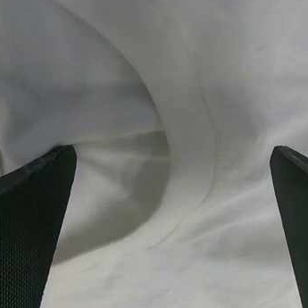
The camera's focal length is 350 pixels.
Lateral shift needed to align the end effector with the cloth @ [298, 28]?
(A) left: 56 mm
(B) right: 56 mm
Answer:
(B) right: 56 mm
